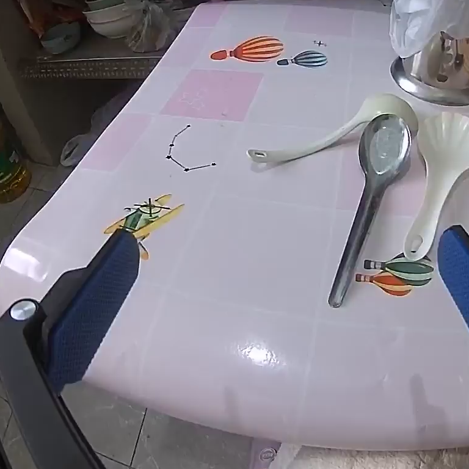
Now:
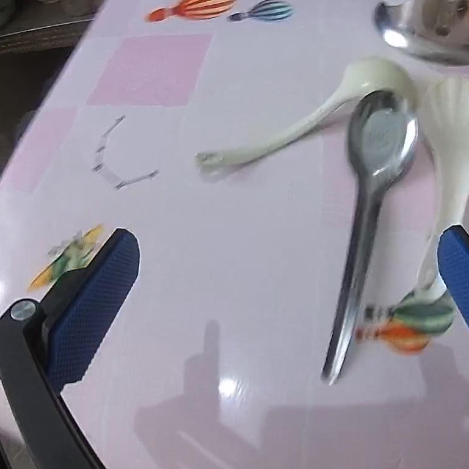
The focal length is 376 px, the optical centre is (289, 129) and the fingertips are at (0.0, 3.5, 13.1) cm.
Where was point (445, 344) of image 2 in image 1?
[425, 292]
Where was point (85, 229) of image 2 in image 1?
[155, 196]
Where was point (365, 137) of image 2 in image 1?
[373, 146]
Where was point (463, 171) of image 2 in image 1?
[448, 176]
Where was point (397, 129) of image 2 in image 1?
[397, 142]
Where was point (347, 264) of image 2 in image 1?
[351, 232]
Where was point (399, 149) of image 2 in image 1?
[397, 155]
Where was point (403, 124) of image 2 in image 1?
[401, 137]
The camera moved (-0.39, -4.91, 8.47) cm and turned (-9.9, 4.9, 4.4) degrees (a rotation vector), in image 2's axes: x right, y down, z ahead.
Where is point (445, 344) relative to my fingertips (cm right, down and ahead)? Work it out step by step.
Match in image 1: (425, 292)
Lens distortion: too large to triangulate
Depth ≈ 15.9 cm
Right of the camera ≈ 8.1 cm
Down from the camera ≈ 11.1 cm
Offset = (right, down, depth) - fingertips = (8.1, 11.1, 15.9) - (0.0, 3.5, 13.1) = (8.1, 7.6, 2.8) cm
Would closing now pinch that exact spot? no
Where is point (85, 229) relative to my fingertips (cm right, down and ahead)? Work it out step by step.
Match in image 1: (155, 196)
Lens distortion: too large to triangulate
Depth ≈ 21.0 cm
Right of the camera ≈ -13.2 cm
Down from the camera ≈ 6.5 cm
Offset = (right, down, depth) - fingertips = (-13.2, 6.5, 21.0) - (0.0, 3.5, 13.1) = (-13.2, 3.0, 7.9) cm
Would closing now pinch that exact spot? no
